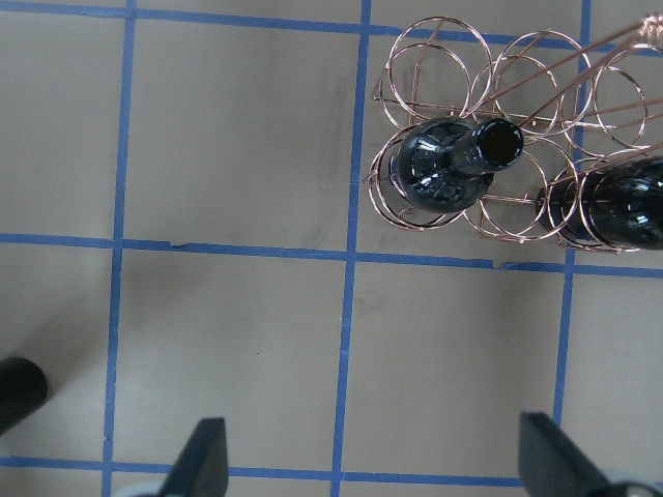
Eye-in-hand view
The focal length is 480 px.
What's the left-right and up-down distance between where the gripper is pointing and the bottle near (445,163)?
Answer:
right: 63 mm, up: 96 mm
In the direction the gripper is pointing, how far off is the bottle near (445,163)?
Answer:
174 mm
